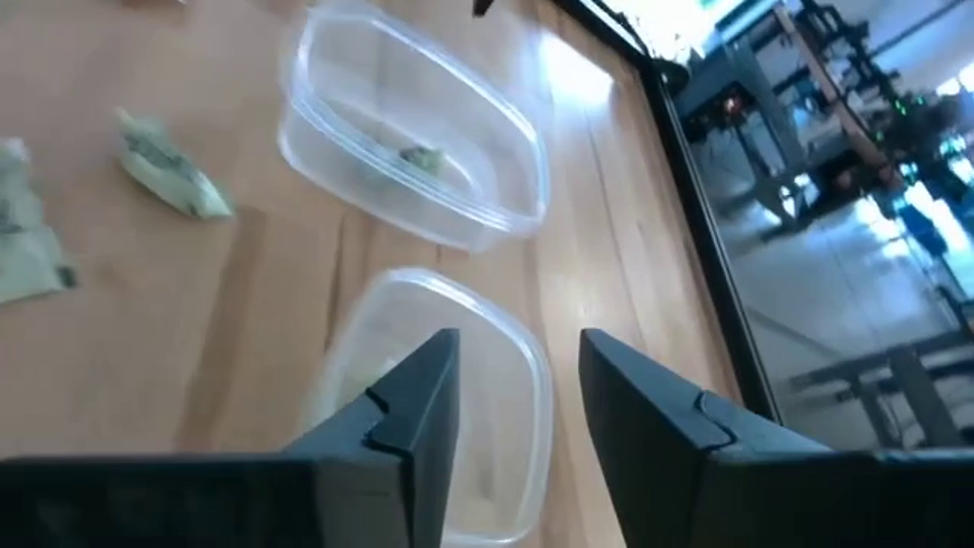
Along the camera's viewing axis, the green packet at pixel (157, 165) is 186 mm out.
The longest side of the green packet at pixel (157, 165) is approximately 52 mm.
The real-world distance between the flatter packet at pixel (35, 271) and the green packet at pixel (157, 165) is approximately 55 mm.
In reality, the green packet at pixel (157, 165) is 18 mm wide.
